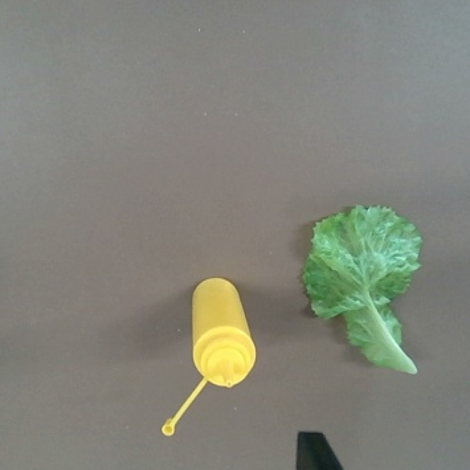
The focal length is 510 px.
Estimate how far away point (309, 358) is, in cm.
54.1
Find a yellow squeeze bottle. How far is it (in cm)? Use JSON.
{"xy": [224, 347], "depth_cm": 38.1}
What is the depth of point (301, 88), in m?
0.470
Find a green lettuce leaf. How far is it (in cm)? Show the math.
Position in the image: (362, 264)
Edge pixels: (359, 348), (364, 206)
Size in pixels = √((364 - 359)² + (348 - 206)²) = 142 px
Real size ≈ 14.2 cm
Distance = focal length · real size / size in pixels = 510 · 14.2 / 142 = 51.0 cm
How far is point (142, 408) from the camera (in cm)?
55.8
